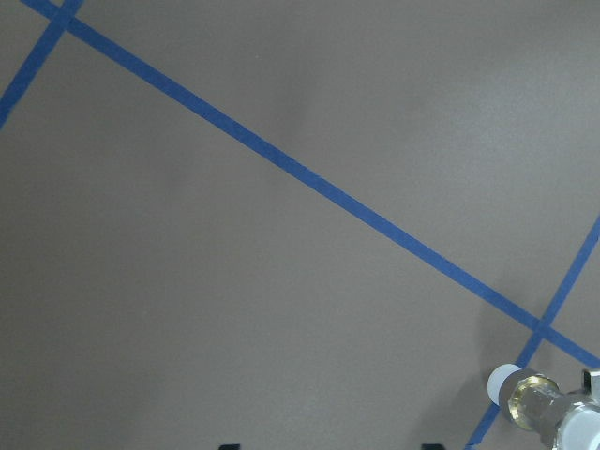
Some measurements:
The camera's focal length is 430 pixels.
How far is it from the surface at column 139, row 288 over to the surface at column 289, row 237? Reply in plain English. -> Measured in 3D, the distance from the surface at column 139, row 288 to the surface at column 289, row 237 is 10.6 centimetres.
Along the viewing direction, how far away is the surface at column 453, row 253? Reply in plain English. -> Seen from the camera, the surface at column 453, row 253 lies at a depth of 32.0 centimetres.
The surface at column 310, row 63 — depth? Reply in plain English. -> Relative to the camera, the surface at column 310, row 63 sits at a depth of 29.6 centimetres.
